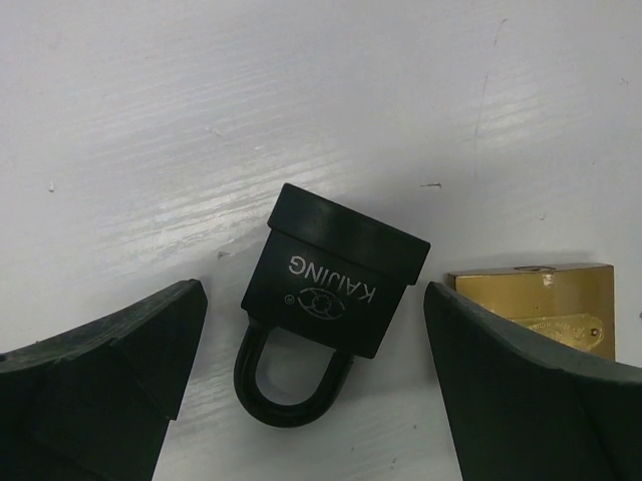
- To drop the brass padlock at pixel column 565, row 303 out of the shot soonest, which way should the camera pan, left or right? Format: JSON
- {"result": "left"}
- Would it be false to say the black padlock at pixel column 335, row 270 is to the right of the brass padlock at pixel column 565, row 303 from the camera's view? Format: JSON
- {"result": "yes"}
